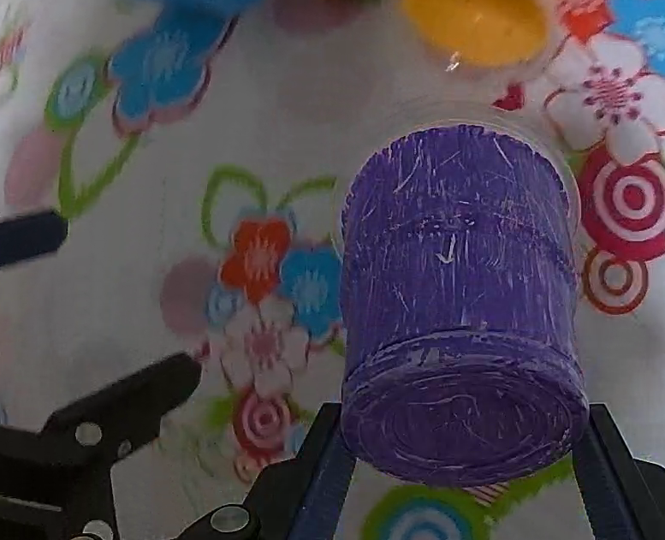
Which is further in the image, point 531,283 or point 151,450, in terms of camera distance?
point 151,450

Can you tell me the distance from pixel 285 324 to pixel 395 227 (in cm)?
12.5

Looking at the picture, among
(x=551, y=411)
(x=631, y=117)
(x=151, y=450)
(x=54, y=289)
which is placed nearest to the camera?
(x=551, y=411)

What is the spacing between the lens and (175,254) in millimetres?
249

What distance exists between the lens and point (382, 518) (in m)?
0.20

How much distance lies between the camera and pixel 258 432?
221 millimetres

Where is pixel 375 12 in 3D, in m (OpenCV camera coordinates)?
(0.016, -0.135, 0.254)

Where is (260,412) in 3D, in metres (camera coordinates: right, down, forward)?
(-0.033, 0.060, 0.222)

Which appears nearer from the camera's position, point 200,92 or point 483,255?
point 483,255

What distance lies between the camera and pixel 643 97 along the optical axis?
0.689ft

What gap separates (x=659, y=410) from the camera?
0.18 metres

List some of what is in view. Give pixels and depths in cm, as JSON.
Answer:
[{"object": "purple cup", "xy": [459, 287], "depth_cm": 9.5}]

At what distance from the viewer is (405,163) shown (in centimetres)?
12.2

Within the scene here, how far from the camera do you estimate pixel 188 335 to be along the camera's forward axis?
0.24 meters

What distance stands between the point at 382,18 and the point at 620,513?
0.25 meters

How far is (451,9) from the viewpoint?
224mm

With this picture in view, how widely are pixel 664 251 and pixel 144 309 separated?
241 mm

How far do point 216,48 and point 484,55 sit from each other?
146 millimetres
